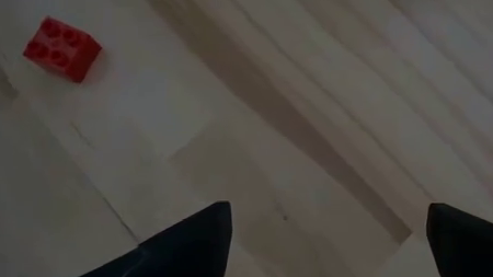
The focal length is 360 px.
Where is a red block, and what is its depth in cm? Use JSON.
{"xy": [62, 48], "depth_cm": 23.6}
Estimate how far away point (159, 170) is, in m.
0.244
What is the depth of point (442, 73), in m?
0.272
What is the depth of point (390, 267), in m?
0.242
